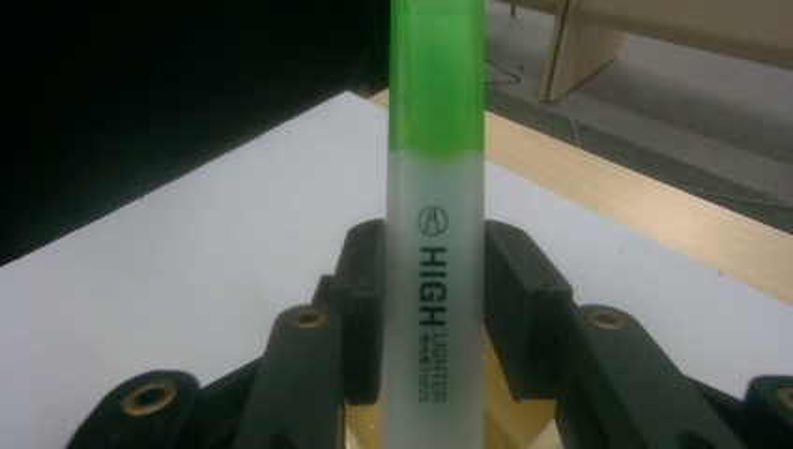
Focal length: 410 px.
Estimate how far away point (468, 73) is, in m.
0.083
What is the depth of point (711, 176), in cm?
146.4
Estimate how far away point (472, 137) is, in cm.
8.3
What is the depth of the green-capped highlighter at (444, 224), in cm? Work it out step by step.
Physical span ≈ 2.0 cm
Endpoints: (388, 223), (483, 225)
Span in pixels = √((483 - 388)² + (225 - 223)²) = 95 px
Depth = focal length × physical span / span in pixels = 410 × 2.0 / 95 = 8.6 cm
